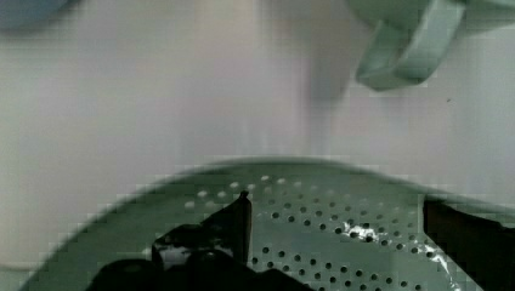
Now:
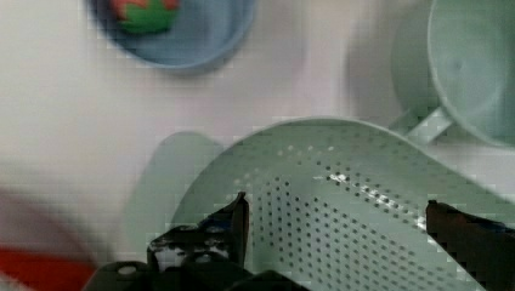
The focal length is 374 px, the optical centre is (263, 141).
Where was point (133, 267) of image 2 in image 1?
on the gripper
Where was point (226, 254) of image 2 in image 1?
on the gripper
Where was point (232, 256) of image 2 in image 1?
on the gripper
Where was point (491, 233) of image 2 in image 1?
on the gripper
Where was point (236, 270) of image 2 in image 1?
on the gripper
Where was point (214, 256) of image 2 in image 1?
on the gripper
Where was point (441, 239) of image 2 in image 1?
on the gripper
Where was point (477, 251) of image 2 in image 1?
on the gripper
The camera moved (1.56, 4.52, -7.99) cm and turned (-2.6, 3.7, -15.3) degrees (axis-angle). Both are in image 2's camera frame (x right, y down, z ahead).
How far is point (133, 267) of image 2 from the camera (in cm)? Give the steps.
Match in image 1: it moves with the camera, so can't triangulate
Estimated depth ≈ 9.4 cm
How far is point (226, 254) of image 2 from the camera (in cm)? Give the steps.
Match in image 1: it moves with the camera, so can't triangulate
Estimated depth ≈ 10.7 cm
